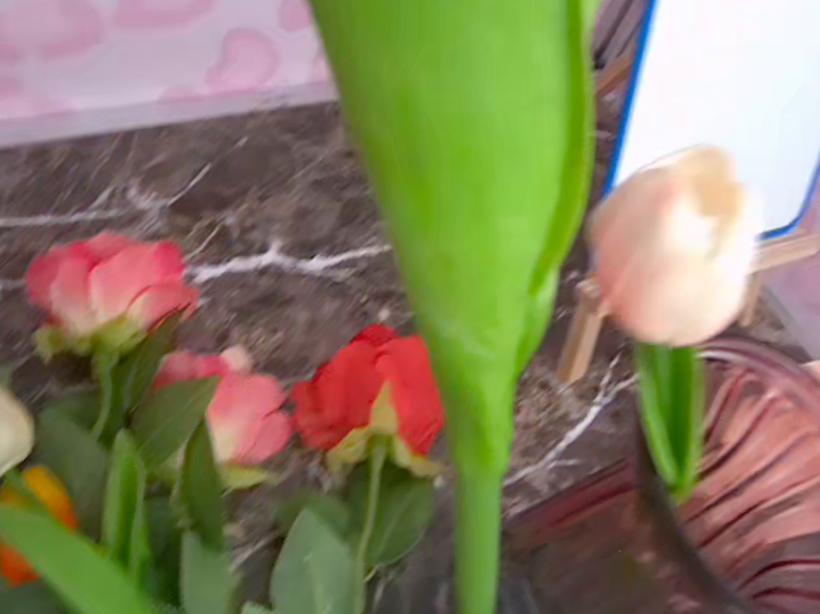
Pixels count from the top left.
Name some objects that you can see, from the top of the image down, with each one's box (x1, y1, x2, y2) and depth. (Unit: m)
1. white tulip: [589, 146, 760, 345]; 0.149 m
2. pink flower: [26, 232, 198, 354]; 0.358 m
3. red flower: [294, 325, 443, 458]; 0.388 m
4. pink flower: [154, 347, 293, 466]; 0.356 m

